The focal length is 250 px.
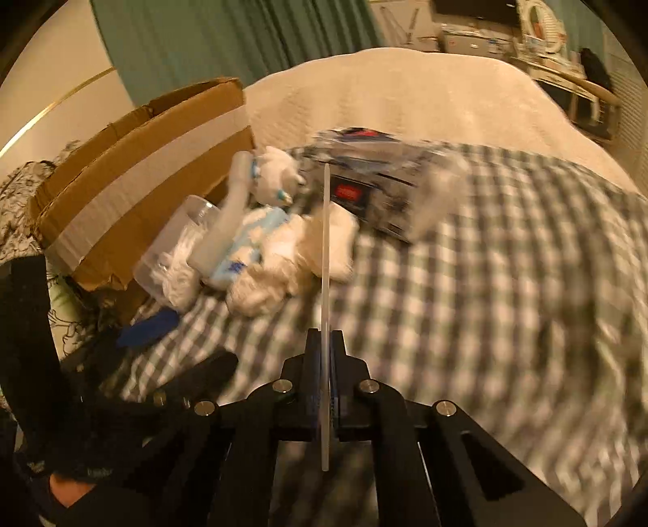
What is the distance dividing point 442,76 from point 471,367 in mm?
420

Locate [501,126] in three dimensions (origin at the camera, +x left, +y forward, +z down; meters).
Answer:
(-0.212, 0.202, -0.173)

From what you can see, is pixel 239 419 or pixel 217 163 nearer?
pixel 239 419

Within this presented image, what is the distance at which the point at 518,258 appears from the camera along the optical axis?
117mm

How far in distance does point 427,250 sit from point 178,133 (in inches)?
9.22

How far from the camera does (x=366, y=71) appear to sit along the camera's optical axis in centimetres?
31.3

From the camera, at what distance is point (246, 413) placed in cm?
6.2

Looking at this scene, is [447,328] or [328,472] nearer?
[328,472]

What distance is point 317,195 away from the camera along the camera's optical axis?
20.7 centimetres

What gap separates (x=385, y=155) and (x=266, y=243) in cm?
9.9

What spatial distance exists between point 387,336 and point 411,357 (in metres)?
0.018

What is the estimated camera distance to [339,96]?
0.295 metres

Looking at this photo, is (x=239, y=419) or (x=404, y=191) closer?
(x=239, y=419)

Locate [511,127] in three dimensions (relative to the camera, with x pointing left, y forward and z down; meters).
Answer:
(-0.226, 0.197, -0.174)

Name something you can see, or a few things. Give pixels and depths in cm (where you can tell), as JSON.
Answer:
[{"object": "jar", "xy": [174, 251], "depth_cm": 18.5}, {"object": "clear plastic lid", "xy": [325, 283]}]

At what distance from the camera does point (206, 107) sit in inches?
7.64

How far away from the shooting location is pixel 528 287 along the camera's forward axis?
10.7cm

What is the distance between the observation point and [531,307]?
10.1 cm
